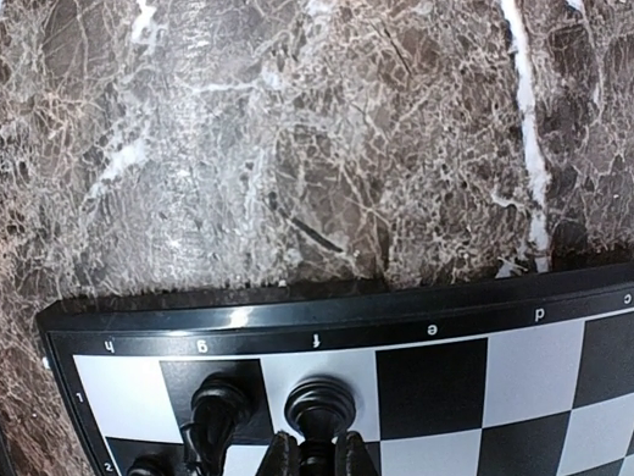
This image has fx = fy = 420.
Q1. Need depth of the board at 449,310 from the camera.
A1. 10.5 centimeters

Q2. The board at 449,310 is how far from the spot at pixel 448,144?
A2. 4.6 centimeters

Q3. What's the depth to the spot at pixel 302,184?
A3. 11.8 centimeters

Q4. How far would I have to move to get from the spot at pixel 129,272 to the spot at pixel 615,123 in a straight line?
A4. 16.5 centimeters

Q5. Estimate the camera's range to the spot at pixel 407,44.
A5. 10.8 centimeters

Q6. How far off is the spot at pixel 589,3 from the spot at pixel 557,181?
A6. 6.1 centimeters

